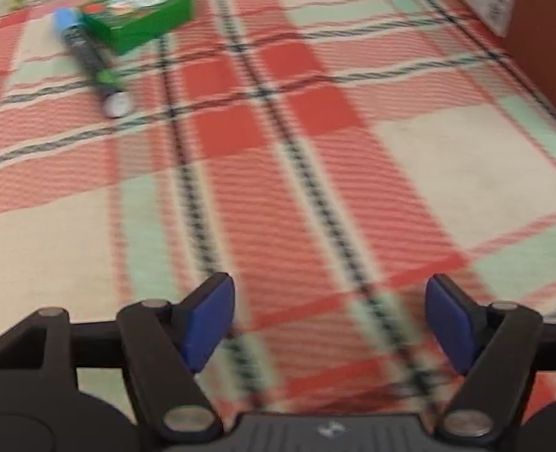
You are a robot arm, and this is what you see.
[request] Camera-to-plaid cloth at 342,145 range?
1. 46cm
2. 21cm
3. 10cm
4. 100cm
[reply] 2
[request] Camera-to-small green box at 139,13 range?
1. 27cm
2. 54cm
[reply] 1
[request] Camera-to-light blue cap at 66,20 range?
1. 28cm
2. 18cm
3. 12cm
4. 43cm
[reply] 1
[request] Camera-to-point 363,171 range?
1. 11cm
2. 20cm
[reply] 2
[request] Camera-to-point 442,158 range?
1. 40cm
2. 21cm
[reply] 2
